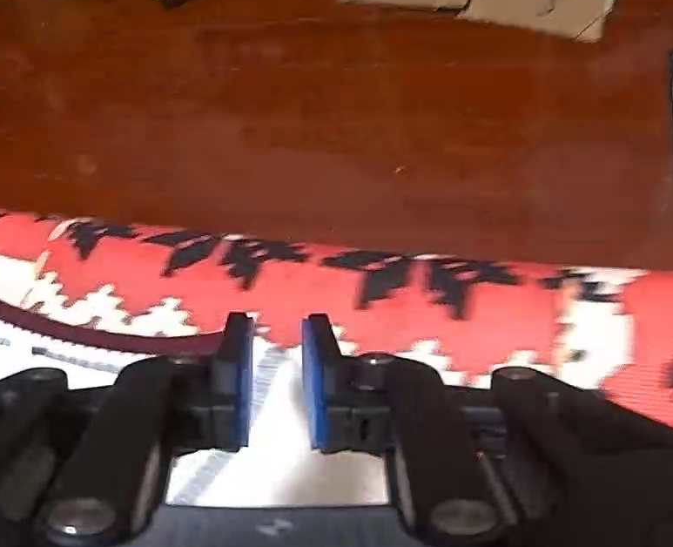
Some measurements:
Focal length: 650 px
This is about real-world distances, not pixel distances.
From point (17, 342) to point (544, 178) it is 71.1 cm.
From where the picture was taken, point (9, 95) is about 110.3 cm away.
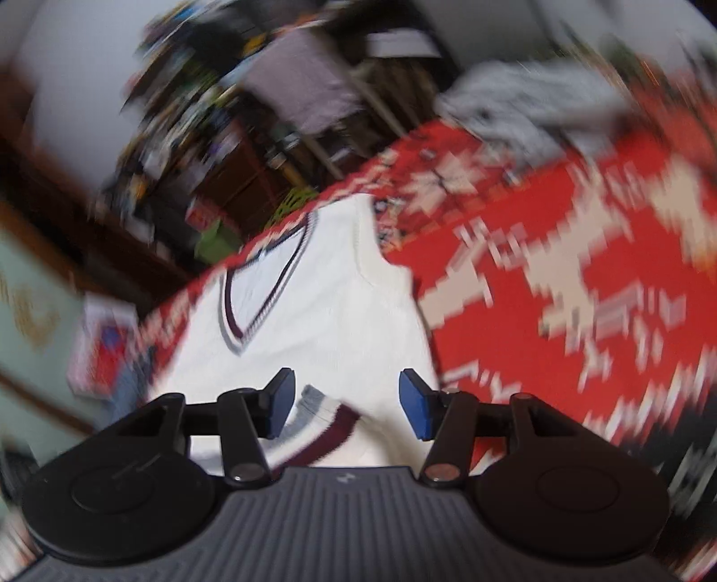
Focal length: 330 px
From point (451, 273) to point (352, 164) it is 162.9 cm.
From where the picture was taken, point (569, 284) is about 16.8 cm away.
